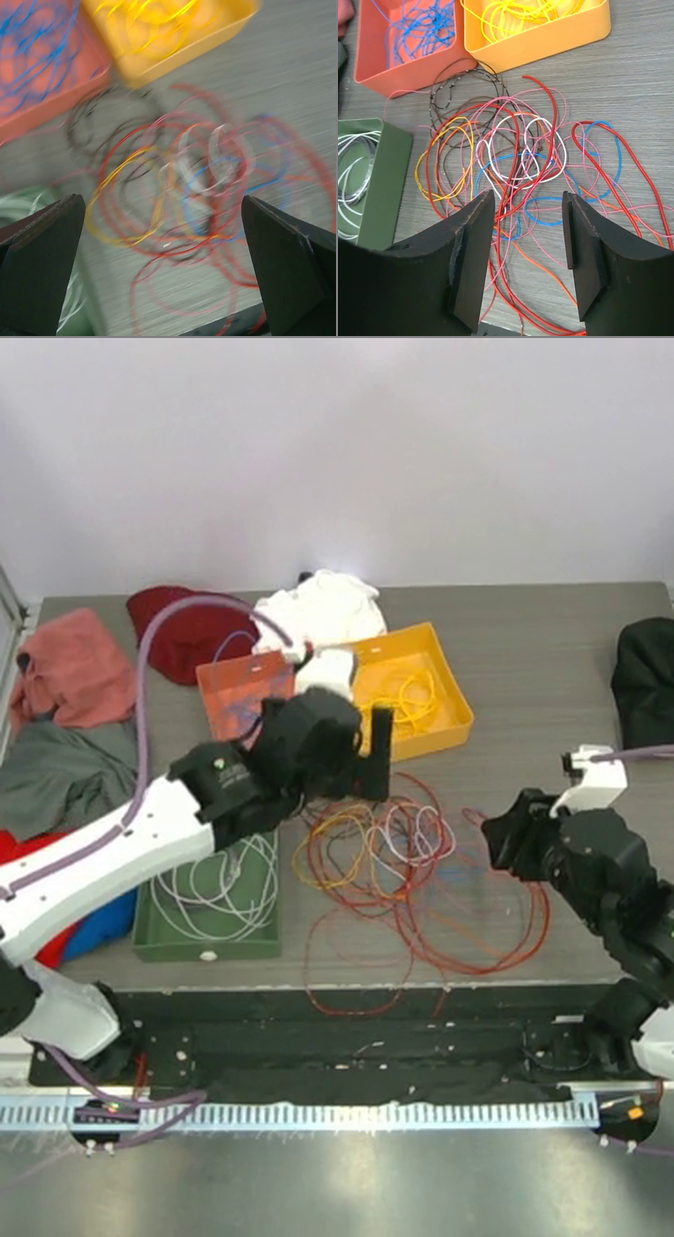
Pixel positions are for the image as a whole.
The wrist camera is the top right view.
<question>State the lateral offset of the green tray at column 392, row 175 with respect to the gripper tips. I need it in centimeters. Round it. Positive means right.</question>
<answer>-20</answer>
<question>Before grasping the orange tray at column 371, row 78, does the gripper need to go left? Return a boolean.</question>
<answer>True</answer>
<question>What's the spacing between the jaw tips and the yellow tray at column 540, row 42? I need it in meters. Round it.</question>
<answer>0.26</answer>
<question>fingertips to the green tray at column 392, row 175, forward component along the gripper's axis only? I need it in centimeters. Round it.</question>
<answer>15</answer>
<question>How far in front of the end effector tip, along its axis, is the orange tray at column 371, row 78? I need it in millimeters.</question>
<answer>269</answer>
